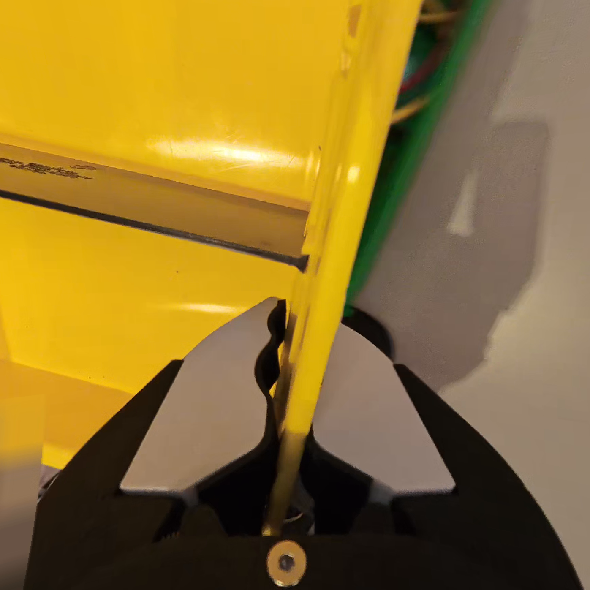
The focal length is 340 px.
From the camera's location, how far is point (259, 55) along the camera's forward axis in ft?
0.44

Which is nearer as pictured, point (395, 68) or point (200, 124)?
point (395, 68)

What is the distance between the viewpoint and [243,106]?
142mm

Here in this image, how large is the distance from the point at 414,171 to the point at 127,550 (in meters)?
0.34

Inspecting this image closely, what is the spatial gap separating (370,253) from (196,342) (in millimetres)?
165

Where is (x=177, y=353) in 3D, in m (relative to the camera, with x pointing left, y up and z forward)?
(0.067, -0.034, 0.190)

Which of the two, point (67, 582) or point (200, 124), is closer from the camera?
point (67, 582)

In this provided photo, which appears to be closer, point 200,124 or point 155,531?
point 155,531

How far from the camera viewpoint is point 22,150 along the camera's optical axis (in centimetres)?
15.3

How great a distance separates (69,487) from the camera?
0.06m

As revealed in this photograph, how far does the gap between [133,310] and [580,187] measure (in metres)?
0.33

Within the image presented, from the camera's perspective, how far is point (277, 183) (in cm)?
14.9

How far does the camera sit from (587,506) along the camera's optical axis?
0.28 m

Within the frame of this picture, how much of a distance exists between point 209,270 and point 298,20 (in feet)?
0.34

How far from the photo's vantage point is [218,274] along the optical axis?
0.555 ft

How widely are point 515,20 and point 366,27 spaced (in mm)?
302

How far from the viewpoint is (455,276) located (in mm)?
315

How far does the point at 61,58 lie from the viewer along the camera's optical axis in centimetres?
14.6

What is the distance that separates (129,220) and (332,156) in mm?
64

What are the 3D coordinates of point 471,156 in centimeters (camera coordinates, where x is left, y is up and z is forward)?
(-14.8, 11.4, 29.9)

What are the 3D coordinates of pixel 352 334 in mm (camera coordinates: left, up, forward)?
(-18, -13, 107)
